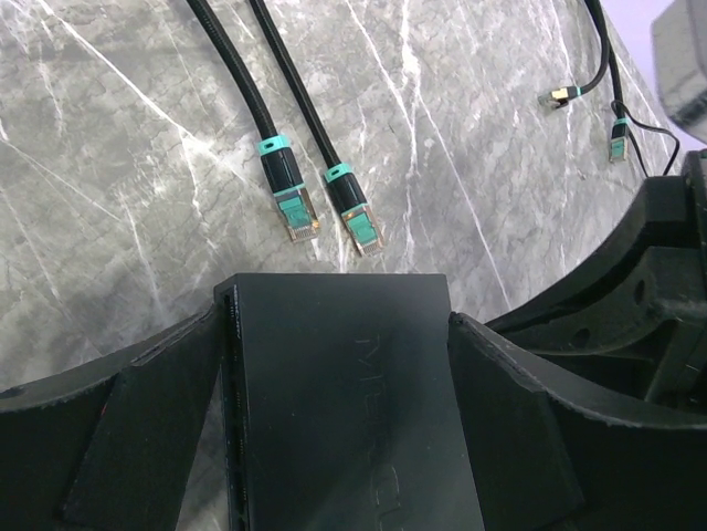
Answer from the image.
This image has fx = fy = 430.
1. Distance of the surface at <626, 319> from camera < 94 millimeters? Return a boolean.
False
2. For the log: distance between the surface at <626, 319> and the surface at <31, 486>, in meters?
~0.14 meters
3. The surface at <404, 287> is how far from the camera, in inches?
~7 inches
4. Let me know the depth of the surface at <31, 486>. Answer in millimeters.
~63 millimeters
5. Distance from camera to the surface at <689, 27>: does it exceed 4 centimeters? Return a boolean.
True
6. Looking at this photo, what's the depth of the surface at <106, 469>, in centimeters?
~8 centimeters
